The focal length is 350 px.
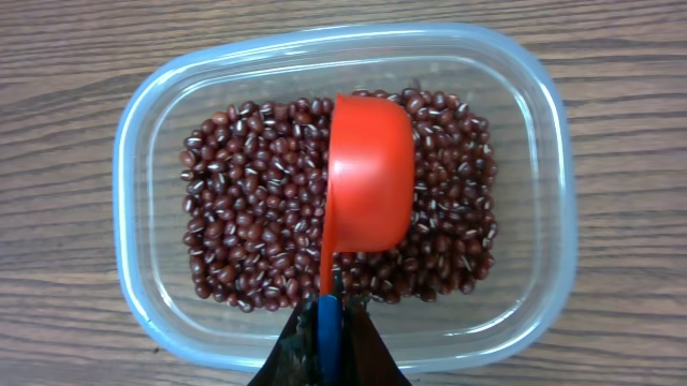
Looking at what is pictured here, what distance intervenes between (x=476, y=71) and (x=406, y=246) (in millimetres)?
101

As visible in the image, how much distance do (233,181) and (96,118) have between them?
121 millimetres

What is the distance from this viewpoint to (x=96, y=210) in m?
0.208

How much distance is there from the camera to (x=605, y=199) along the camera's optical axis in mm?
176

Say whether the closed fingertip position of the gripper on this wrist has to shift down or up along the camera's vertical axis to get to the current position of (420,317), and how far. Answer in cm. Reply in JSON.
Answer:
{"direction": "down", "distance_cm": 3.3}

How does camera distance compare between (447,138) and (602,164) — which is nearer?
(447,138)

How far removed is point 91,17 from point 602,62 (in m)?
0.291

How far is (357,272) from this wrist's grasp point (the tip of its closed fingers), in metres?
0.061

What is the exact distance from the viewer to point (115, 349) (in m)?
0.205

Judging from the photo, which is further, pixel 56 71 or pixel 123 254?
pixel 56 71

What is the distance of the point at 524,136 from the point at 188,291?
0.204m

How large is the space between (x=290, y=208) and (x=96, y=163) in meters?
0.140

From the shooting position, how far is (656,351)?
17.2cm

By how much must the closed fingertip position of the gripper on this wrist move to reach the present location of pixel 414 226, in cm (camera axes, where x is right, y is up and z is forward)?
(3.3, 1.9, 6.1)

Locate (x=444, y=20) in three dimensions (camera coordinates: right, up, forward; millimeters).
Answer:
(56, 92, 186)

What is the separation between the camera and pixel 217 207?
15.2cm

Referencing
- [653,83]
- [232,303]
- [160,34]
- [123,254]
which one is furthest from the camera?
[160,34]

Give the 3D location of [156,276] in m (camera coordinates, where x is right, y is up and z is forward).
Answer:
(-0.108, -0.050, 0.203)

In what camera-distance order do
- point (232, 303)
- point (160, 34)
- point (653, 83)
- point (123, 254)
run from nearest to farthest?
1. point (123, 254)
2. point (232, 303)
3. point (653, 83)
4. point (160, 34)

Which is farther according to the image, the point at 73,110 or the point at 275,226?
the point at 73,110

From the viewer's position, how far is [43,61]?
0.703 feet

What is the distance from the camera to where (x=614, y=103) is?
0.578 ft

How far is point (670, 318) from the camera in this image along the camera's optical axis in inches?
6.74

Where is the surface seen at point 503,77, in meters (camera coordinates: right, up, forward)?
(0.086, 0.060, 0.182)

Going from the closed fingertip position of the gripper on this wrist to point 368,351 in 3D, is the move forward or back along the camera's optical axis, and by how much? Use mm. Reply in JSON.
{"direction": "back", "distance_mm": 30}

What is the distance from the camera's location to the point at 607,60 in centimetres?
17.7
